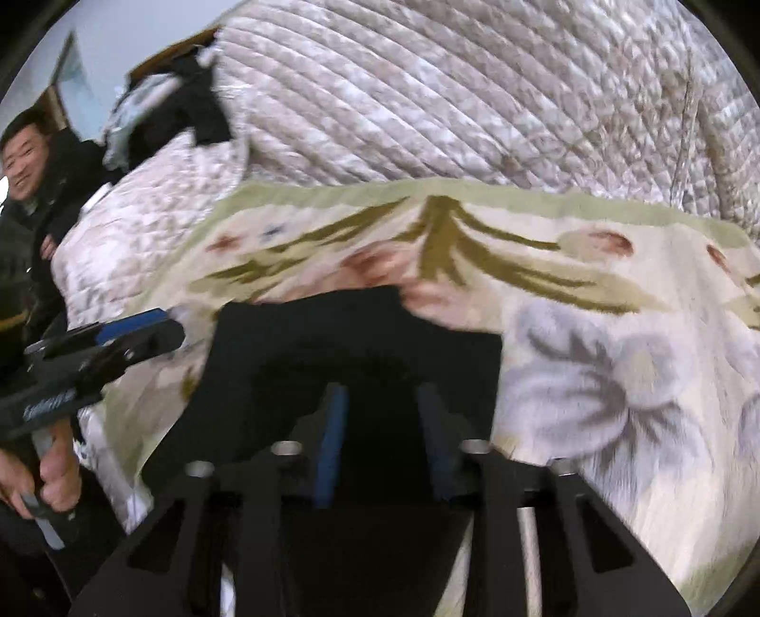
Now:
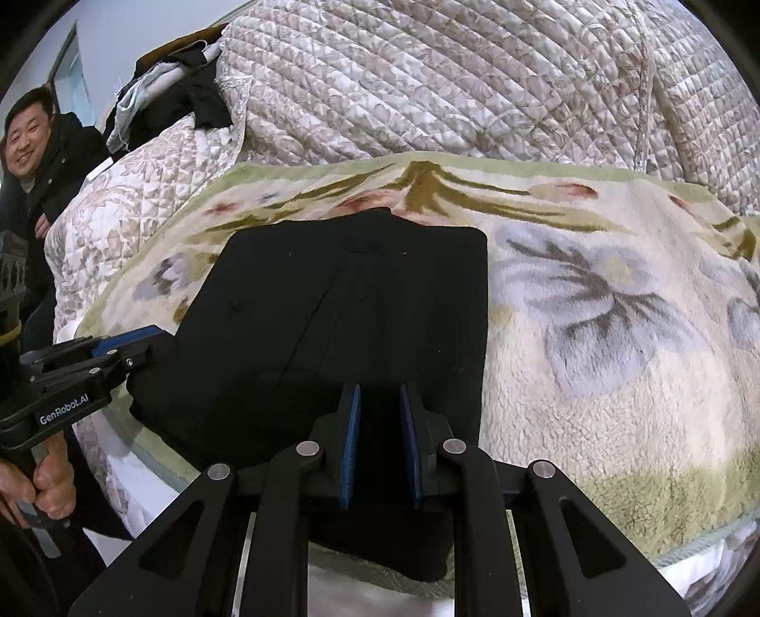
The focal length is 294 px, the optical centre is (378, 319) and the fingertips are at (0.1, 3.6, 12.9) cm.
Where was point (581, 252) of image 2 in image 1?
[606, 347]
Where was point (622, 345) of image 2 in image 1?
[618, 481]
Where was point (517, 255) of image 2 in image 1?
[535, 358]
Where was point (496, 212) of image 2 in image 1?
[520, 283]
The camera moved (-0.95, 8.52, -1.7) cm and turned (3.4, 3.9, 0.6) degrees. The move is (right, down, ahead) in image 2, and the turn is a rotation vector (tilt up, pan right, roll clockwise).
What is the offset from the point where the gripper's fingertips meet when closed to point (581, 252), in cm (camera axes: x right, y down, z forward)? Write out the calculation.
In image 1: (606, 347)
Lens distortion: too large to triangulate
Depth by eye: about 19.4 cm
Right of the camera: about 16.7 cm
Down from the camera: about -5.5 cm
Offset = (right, down, depth) - fingertips = (16.7, -5.5, 19.4) - (0.1, 3.6, 12.9) = (16.6, -9.1, 6.5) cm
If I closed now, would that point be between the fingertips? no
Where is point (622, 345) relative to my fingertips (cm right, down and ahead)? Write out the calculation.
In image 1: (618, 481)
Lens distortion: too large to triangulate
Depth by eye: about 12.8 cm
Right of the camera: about 14.4 cm
Down from the camera: about 1.6 cm
Offset = (right, down, depth) - fingertips = (14.4, 1.6, 12.8) - (0.1, 3.6, 12.9) = (14.3, -2.0, -0.1) cm
If I closed now, would that point be between the fingertips? no
